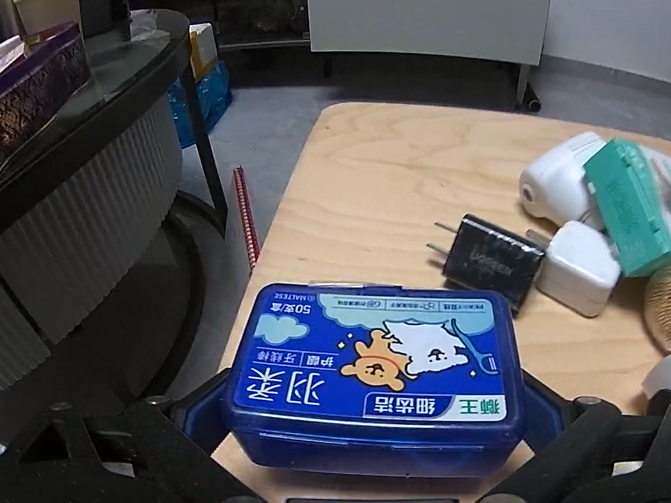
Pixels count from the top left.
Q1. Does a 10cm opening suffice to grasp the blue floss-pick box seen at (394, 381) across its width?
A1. yes

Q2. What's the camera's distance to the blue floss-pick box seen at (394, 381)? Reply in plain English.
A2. The depth of the blue floss-pick box seen at (394, 381) is 12.0cm.

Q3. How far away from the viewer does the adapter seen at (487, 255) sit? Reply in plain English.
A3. The camera sees the adapter seen at (487, 255) at a depth of 21.6cm.

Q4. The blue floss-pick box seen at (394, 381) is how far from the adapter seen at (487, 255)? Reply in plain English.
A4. Straight-line distance, the adapter seen at (487, 255) to the blue floss-pick box seen at (394, 381): 11.5cm.

